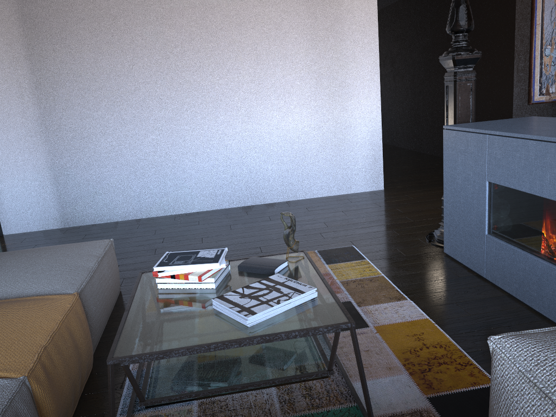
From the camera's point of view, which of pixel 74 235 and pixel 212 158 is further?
pixel 212 158

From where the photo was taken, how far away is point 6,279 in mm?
2271

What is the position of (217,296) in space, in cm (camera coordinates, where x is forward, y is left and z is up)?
(172, 22, -30)

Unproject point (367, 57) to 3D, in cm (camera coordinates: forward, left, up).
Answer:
(493, -91, 158)

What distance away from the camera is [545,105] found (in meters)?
5.34

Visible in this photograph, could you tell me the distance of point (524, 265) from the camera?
7.68 feet

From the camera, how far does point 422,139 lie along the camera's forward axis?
7605 millimetres

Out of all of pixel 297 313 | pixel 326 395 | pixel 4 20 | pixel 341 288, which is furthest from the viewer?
pixel 4 20

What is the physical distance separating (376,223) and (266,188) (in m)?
1.45

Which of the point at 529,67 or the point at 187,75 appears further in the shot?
the point at 529,67

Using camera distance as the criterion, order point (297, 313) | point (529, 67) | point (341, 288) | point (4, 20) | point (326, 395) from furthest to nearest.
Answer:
point (529, 67)
point (4, 20)
point (341, 288)
point (326, 395)
point (297, 313)

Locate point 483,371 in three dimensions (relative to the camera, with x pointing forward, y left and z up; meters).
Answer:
(1.87, -0.80, -0.62)

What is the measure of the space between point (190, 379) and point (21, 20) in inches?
162

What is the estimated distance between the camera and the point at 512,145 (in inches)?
91.3

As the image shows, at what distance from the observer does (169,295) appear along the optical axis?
186 cm

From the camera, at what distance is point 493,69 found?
18.2 feet

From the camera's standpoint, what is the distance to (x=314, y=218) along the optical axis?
4.37 meters

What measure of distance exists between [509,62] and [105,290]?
4.83 m

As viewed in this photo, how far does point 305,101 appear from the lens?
4932 mm

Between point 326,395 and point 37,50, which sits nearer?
point 326,395

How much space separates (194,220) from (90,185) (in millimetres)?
1109

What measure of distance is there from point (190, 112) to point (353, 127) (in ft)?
5.57

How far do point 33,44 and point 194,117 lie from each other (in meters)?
1.59
